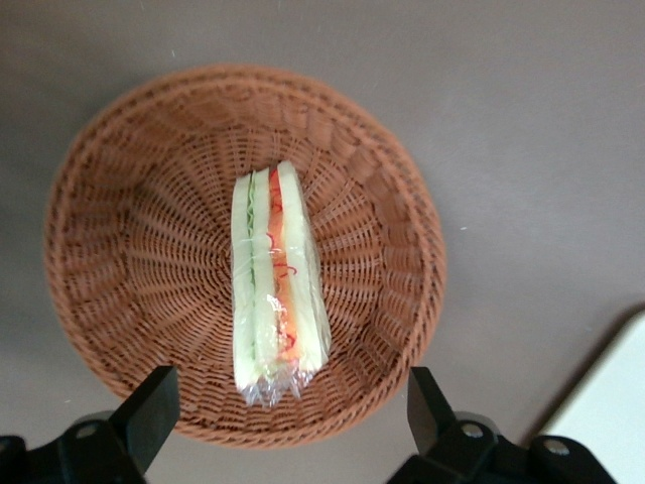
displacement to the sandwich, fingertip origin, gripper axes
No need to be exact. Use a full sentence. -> In the end effector's own frame, reaching the sandwich takes a move of 2 centimetres to the left, 2 centimetres up and 8 centimetres forward.
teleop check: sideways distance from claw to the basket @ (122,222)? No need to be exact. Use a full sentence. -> The left/right displacement of the basket relative to the tool tip is 15 centimetres to the left.
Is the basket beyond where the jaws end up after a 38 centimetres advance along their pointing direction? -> no
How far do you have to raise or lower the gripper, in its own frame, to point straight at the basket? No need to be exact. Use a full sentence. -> In the wrist camera image, the vertical offset of the basket from the gripper's pointing line is 5 centimetres up.
